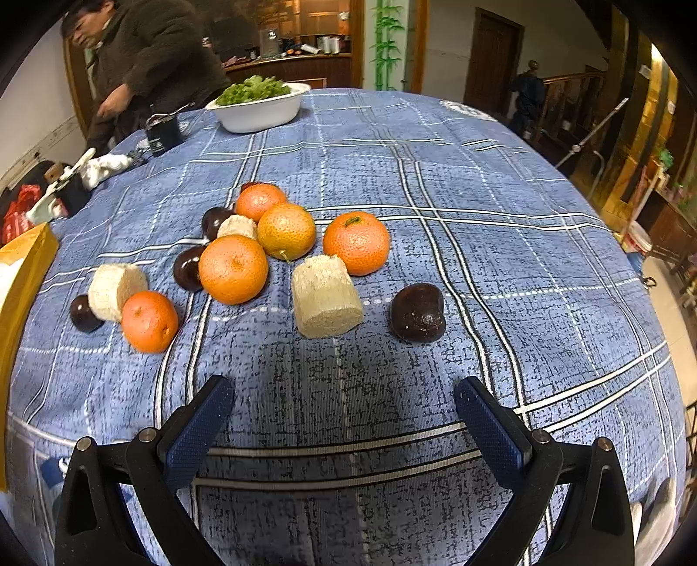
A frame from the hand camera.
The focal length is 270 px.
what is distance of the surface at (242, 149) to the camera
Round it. Approx. 26 centimeters
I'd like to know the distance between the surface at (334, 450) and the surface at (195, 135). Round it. Approx. 46 centimeters
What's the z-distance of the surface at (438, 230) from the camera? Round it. Approx. 17 centimeters
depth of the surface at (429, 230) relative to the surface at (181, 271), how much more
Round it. Approx. 4 centimeters
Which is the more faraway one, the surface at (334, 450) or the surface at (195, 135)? The surface at (195, 135)
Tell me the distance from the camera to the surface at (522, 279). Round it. Approx. 15 centimeters
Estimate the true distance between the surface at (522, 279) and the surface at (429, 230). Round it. Approx. 7 centimeters
